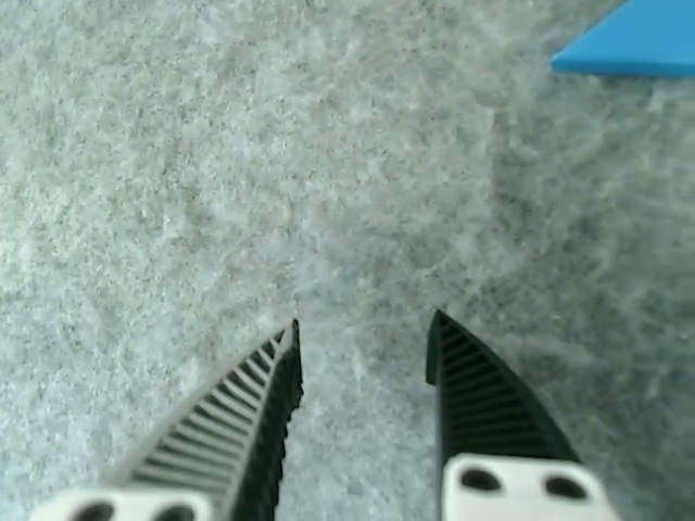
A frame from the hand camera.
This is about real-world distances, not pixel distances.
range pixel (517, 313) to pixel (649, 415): 3.7 cm
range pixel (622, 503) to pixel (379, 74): 12.9 cm
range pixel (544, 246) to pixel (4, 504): 23.1 cm
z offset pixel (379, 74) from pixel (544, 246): 2.1 cm
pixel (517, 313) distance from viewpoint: 12.6 cm
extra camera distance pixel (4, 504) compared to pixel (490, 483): 12.7 cm
